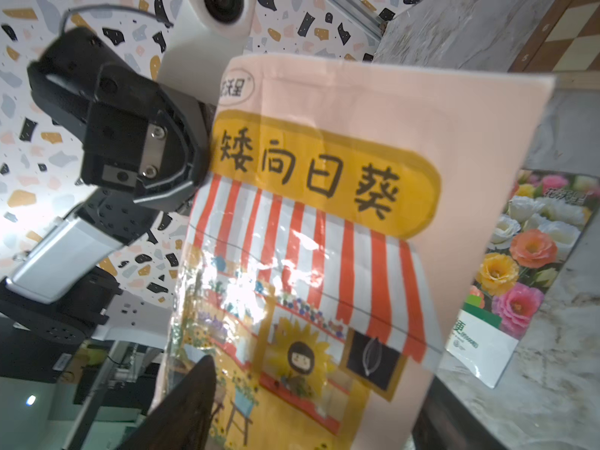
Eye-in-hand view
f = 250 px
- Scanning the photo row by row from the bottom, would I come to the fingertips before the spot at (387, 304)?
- Yes.
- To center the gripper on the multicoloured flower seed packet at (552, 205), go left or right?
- I'd say right.
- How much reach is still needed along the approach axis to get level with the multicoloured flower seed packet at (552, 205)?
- The multicoloured flower seed packet at (552, 205) is 13.2 cm ahead.
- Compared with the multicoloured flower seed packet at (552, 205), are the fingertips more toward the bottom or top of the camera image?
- The fingertips are nearer the bottom of the camera image than the multicoloured flower seed packet at (552, 205).
